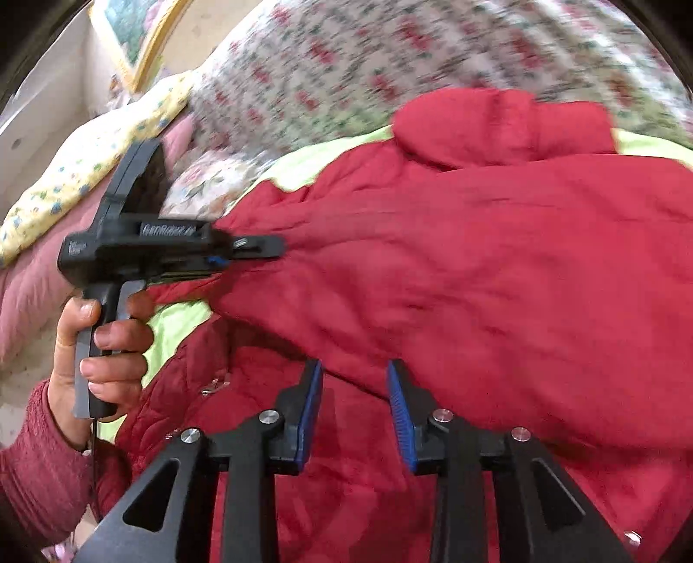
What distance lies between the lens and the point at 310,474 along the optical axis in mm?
122

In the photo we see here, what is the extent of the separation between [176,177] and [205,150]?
0.114m

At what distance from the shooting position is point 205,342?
0.230 metres

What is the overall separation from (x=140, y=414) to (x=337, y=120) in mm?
504

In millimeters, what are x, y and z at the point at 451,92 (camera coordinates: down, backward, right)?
(-221, -211, 109)

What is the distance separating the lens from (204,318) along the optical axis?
0.322 meters

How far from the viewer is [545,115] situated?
155 mm

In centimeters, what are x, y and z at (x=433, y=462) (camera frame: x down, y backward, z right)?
(4.8, -6.3, 2.4)

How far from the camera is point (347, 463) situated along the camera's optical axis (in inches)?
4.76

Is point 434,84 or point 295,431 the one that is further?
point 434,84

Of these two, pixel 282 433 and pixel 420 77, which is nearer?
pixel 282 433

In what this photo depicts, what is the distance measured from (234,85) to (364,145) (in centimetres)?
37.3

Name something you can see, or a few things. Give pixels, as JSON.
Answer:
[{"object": "red jacket", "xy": [476, 269]}]

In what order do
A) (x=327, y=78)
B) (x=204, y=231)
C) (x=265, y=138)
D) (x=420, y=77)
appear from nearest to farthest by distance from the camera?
(x=204, y=231) → (x=420, y=77) → (x=327, y=78) → (x=265, y=138)

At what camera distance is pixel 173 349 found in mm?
313

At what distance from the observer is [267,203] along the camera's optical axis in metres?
0.309

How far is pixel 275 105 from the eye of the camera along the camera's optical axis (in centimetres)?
40.3

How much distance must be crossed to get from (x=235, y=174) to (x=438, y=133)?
44.3 centimetres
